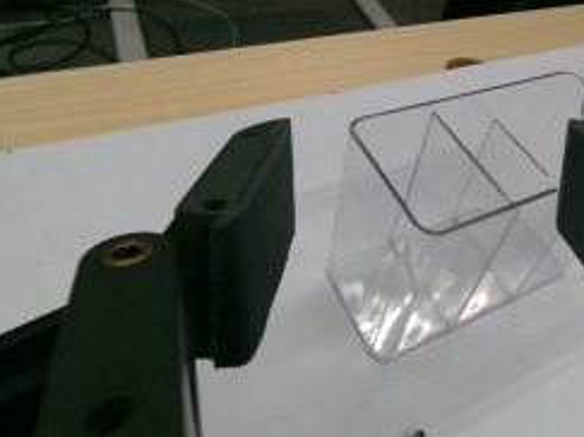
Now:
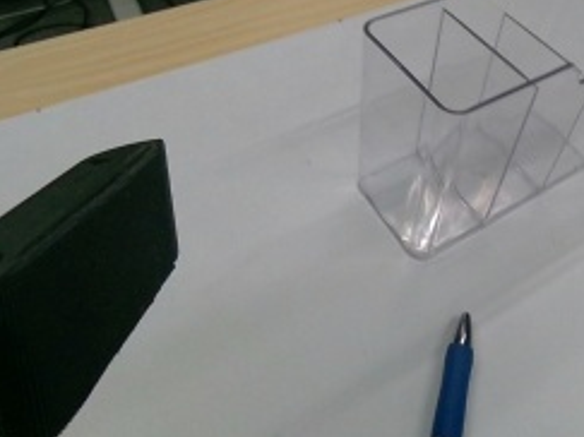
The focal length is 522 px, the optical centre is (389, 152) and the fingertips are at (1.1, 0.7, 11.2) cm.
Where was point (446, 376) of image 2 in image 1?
out of view
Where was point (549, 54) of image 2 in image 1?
[531, 166]
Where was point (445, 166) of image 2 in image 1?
[419, 263]
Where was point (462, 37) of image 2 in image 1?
[447, 144]
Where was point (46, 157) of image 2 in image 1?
[3, 204]
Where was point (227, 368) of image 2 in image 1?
out of view
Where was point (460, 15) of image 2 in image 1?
[448, 120]
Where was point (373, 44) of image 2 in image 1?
[357, 145]
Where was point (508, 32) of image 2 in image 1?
[494, 139]
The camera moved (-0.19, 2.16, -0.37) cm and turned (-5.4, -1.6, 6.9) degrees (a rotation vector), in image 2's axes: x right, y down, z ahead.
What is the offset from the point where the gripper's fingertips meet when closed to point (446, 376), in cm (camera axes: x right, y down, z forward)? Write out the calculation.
Match in image 1: out of view, so can't triangulate
Depth by eye: about 20.5 cm
Right of the camera = (x - centre x) * depth / focal length = (446 - 389) * 20.5 / 522 = 2.2 cm
Down from the camera = (y - centre y) * depth / focal length = (376 - 152) * 20.5 / 522 = 8.8 cm
From the fingertips = (right, down, depth) - fingertips = (2.2, 8.8, 20.5) - (1.1, 0.7, 11.2) = (1.1, 8.1, 9.3) cm
Between the fingers? no
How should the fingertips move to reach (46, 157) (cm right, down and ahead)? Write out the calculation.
Match in image 1: (3, 204)
Lens distortion: small
Corrected for the turn = (3, 204) rotated by (5.4, 1.6, -6.9) degrees = (34, 198)
Parallax in y = 198 - 157 = 41 px
Pixels from centre = 198 - 152 = 46 px
Depth = (focal length * move down - pixels from centre * move ahead) / parallax = (522 * 2.16 - 46 * (-0.37)) / 41 = (1127.52 - (-17.02)) / 41 = 1144.54 / 41 = 27.9 cm
Right of the camera: about -18.5 cm
Down from the camera: about 0.2 cm
From the fingertips = (right, down, depth) - fingertips = (-18.5, 0.2, 27.9) - (1.1, 0.7, 11.2) = (-19.6, -0.5, 16.7) cm
Between the fingers? no
